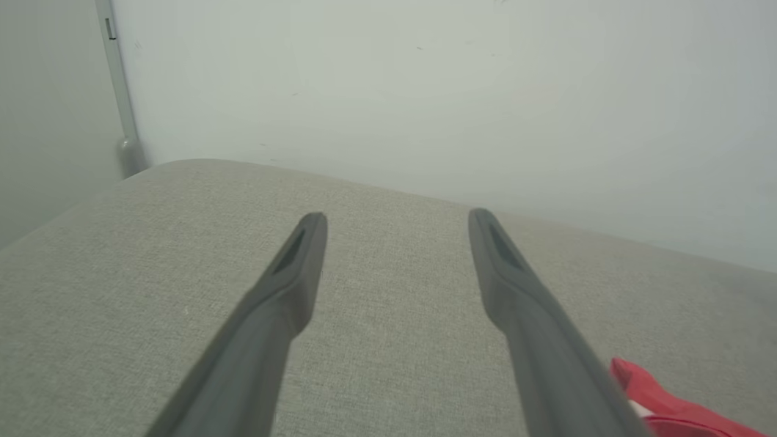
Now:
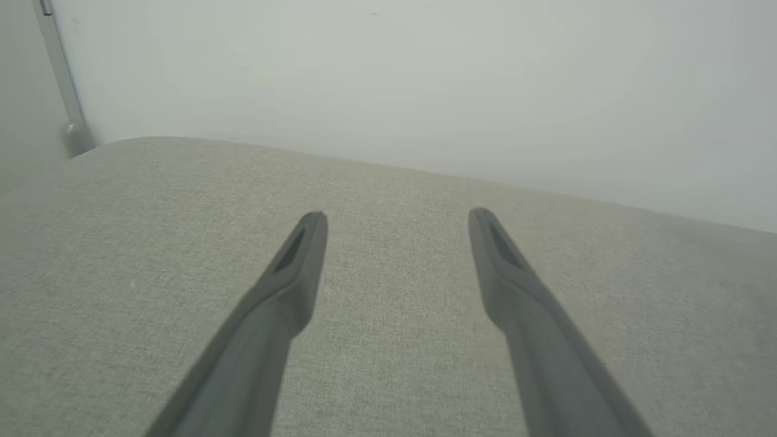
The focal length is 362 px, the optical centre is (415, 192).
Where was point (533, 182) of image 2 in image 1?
[569, 218]
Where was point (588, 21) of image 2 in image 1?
[632, 60]
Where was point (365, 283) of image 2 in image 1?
[406, 323]
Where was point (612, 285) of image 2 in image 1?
[657, 339]
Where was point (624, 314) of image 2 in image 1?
[671, 371]
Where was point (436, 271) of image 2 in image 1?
[476, 314]
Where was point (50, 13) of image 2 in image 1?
[115, 37]
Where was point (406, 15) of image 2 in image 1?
[448, 50]
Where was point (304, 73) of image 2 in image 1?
[347, 102]
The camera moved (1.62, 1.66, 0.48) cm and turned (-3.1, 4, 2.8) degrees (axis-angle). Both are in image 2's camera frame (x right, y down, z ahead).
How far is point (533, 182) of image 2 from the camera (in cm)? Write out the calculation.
Match in image 1: (569, 218)
Lens distortion: small
Without the rotation = (569, 218) rotated by (3.1, -4, -2.8) degrees = (540, 191)
Disparity in y = 191 - 182 = 9 px, too small to triangulate
Depth ≈ 69.7 cm
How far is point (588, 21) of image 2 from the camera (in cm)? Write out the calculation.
Match in image 1: (632, 60)
Lens distortion: small
Without the rotation = (632, 60) rotated by (3.1, -4, -2.8) degrees = (596, 33)
Disparity in y = 33 - 21 = 12 px
Pixels from centre = 33 - 192 = -159 px
Depth = (focal length × move down - pixels from centre × move ahead) / disparity = (362 × 1.66 - (-159) × 0.48) / 12 = (600.92 - (-76.32)) / 12 = 677.24 / 12 = 56.4 cm
